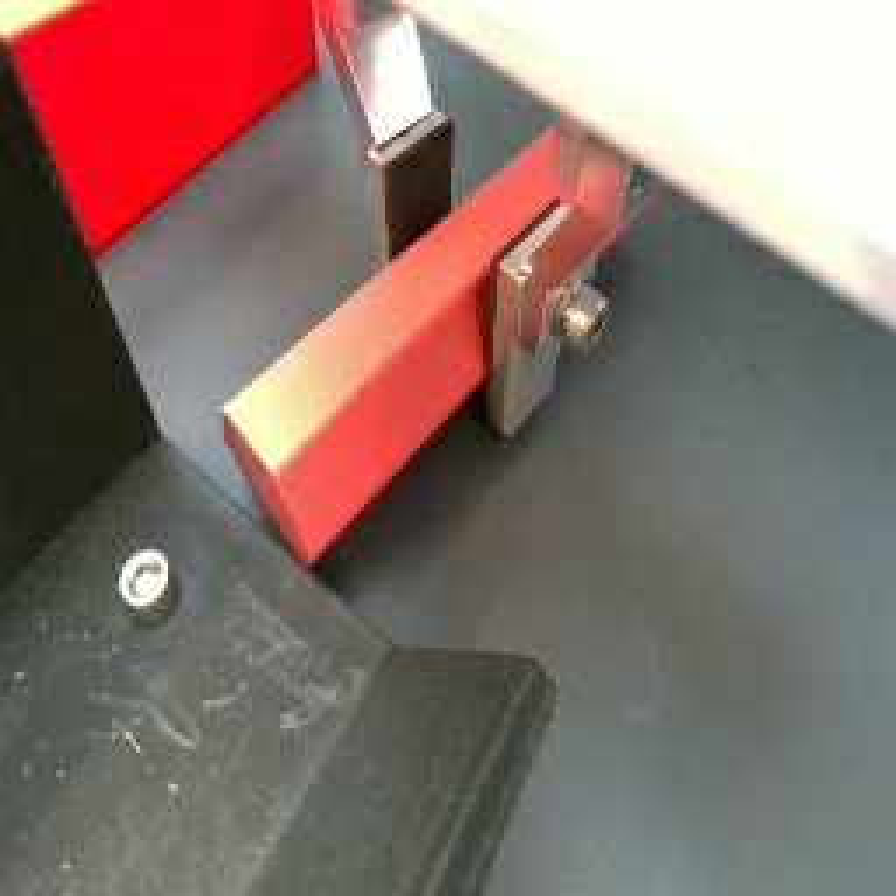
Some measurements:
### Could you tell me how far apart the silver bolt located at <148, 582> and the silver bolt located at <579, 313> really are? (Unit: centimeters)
about 10 centimeters

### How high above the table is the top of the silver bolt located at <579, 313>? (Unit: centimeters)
about 4 centimeters

